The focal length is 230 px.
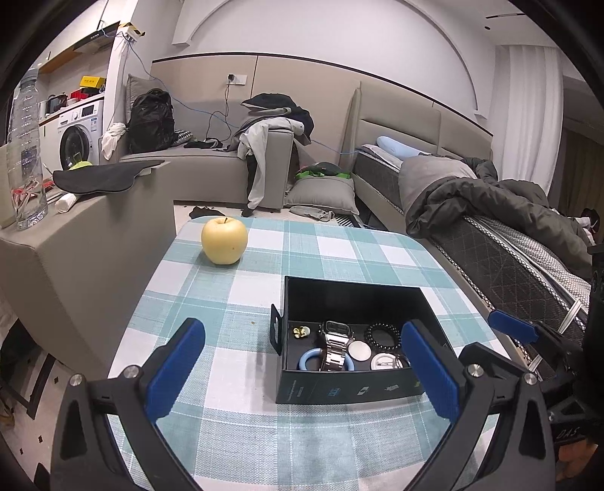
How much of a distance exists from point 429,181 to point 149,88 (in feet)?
6.560

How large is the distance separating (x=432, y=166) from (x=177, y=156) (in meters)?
1.360

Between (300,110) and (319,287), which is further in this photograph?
(300,110)

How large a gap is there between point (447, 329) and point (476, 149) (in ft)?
8.394

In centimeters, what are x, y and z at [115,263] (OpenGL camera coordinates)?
(-28.2, -0.8, -26.8)

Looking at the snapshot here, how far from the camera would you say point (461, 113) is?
167.0 cm

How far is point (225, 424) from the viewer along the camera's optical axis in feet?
0.542

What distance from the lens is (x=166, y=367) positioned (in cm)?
6.9

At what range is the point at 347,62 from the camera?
4.759 ft

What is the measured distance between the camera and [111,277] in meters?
0.262

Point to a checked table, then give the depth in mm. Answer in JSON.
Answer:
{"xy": [339, 241], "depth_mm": 498}

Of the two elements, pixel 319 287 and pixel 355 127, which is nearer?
pixel 319 287

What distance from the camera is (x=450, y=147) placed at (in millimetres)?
1777

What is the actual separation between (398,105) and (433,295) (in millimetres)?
1932

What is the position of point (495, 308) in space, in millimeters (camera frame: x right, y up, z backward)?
(607, -160, -523)

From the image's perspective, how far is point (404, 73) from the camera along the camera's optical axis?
58.85 inches

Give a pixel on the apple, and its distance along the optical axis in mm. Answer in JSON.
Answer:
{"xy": [224, 241], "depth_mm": 328}

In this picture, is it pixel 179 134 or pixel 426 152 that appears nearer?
pixel 179 134

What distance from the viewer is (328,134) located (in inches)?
70.43
